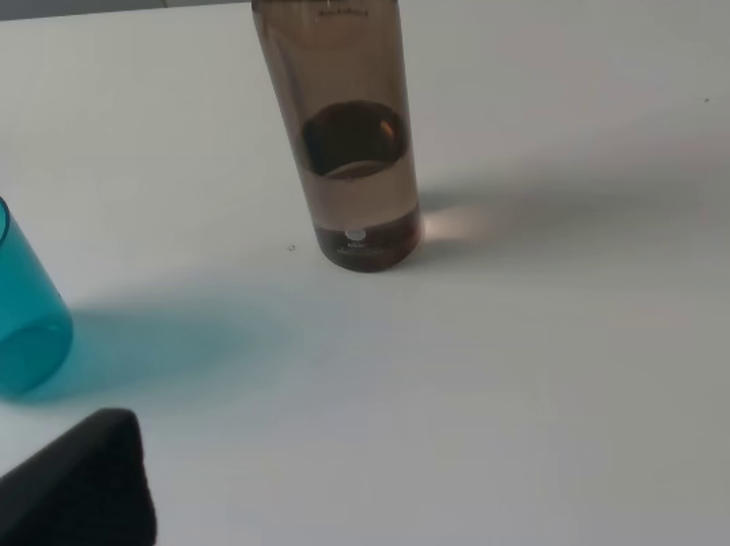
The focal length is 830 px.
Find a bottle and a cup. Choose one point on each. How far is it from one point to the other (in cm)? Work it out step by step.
Bottle: at (341, 98), depth ≈ 32.3 cm
Cup: at (25, 308), depth ≈ 34.9 cm
Offset in the image plane ≈ 15.9 cm
Depth offset = 34.9 - 32.3 = 2.6 cm
Straight-line distance = √(offset in the image plane² + depth offset²) = √(15.9² + 2.6²) = 16.1 cm
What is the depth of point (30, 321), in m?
0.354
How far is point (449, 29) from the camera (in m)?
0.548
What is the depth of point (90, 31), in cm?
56.2
